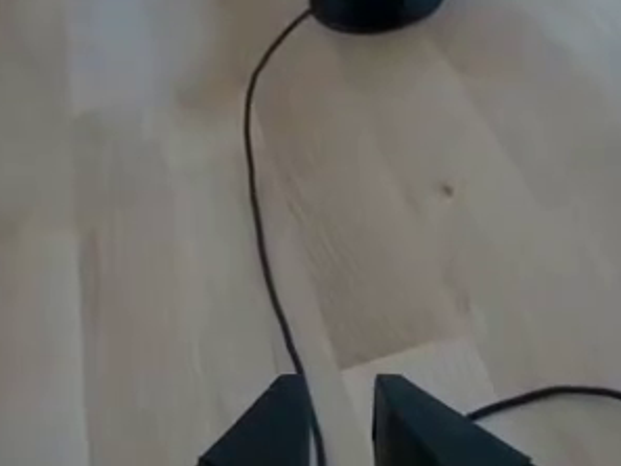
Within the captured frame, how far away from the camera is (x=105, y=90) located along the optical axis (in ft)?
1.106

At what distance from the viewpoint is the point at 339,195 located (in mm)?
267

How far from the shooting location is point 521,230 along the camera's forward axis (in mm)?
241

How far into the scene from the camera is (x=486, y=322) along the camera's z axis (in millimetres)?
220

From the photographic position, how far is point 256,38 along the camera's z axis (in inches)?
13.51

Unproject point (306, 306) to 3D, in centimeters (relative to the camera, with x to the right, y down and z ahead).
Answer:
(-0.2, 2.6, 23.6)

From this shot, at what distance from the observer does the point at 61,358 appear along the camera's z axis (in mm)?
238

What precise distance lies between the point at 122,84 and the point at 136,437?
0.191m

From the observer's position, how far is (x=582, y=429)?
19.3 centimetres

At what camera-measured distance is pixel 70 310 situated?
0.827ft

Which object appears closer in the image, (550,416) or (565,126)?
(550,416)

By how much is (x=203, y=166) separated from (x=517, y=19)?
6.10 inches

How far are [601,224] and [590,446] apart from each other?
81 millimetres

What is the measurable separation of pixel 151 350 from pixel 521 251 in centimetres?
13.2

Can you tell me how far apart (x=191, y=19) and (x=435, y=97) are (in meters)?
0.145

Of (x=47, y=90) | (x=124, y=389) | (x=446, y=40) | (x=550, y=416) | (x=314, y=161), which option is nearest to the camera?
(x=550, y=416)

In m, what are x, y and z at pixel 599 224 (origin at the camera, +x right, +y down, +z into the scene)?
(0.098, -0.002, 0.238)

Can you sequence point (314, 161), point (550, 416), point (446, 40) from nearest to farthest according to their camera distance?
point (550, 416), point (314, 161), point (446, 40)

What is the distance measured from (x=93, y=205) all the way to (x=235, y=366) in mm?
107

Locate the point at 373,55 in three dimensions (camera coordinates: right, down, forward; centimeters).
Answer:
(2.8, -8.0, 31.9)

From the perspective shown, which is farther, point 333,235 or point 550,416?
point 333,235

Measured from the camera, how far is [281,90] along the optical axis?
31.4 cm

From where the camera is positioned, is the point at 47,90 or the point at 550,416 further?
the point at 47,90
